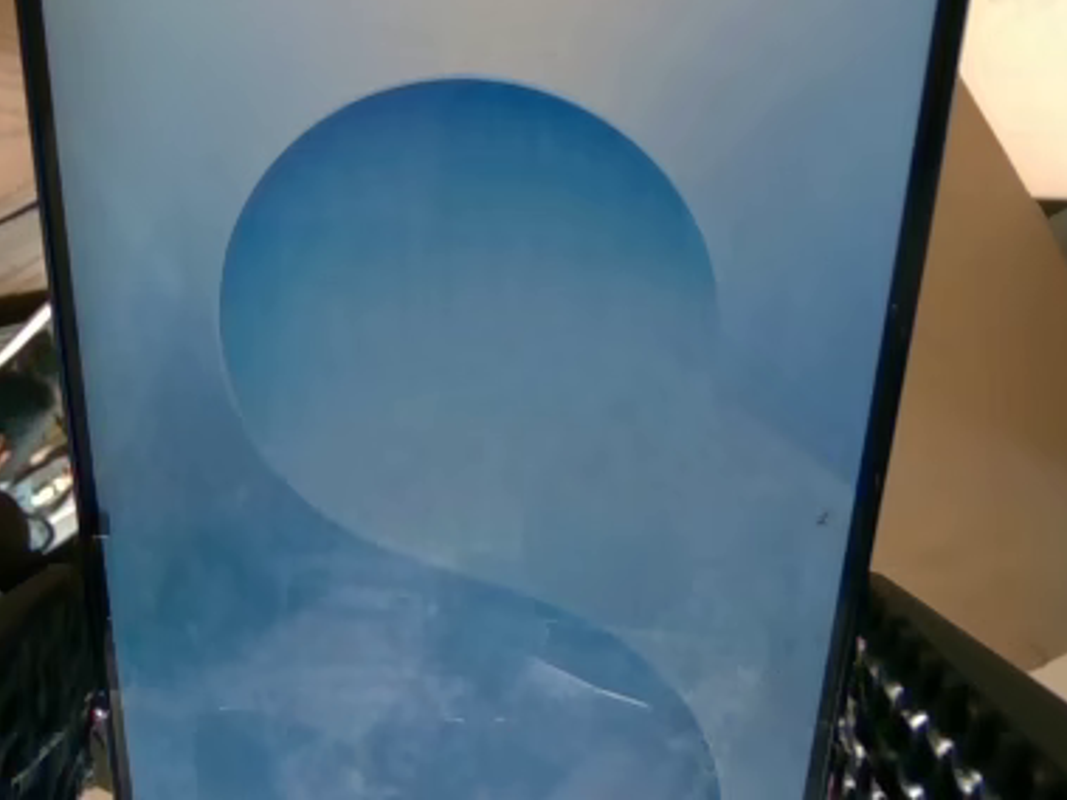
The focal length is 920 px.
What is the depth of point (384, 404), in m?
0.084
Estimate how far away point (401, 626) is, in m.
0.091
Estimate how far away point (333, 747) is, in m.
0.097
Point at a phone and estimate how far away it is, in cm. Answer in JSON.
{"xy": [488, 49], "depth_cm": 7.4}
